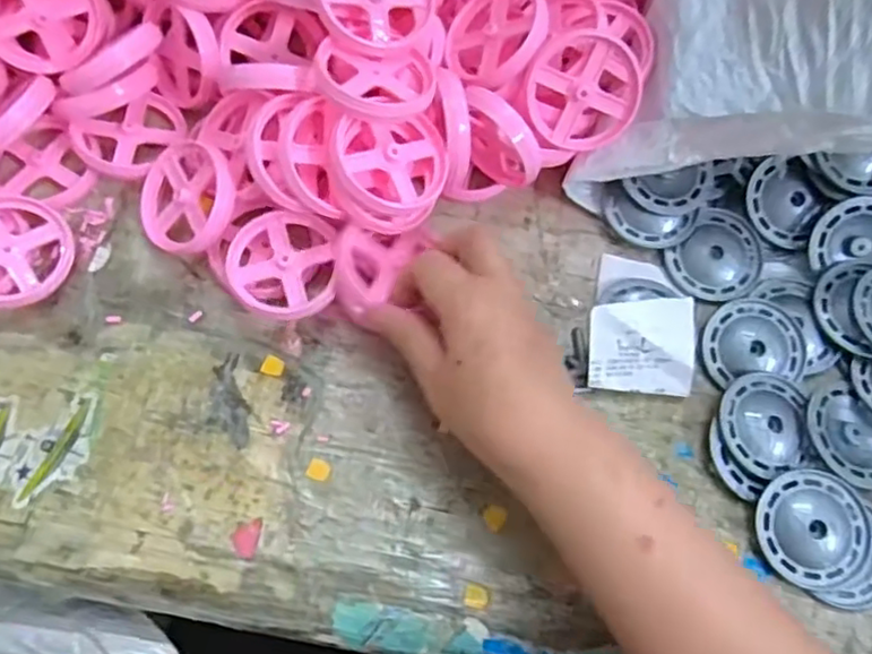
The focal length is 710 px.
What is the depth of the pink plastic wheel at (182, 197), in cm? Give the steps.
Edge pixels: (187, 139), (187, 255)
Physical size ~ 6.7 cm
Size in pixels = 255 - 139 = 116 px
Depth = focal length * physical size / size in pixels = 710 * 6.7 / 116 = 41.0 cm
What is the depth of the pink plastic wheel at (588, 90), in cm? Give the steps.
Edge pixels: (519, 90), (642, 90)
Physical size ~ 6.9 cm
Size in pixels = 642 - 519 = 123 px
Depth = focal length * physical size / size in pixels = 710 * 6.9 / 123 = 39.8 cm
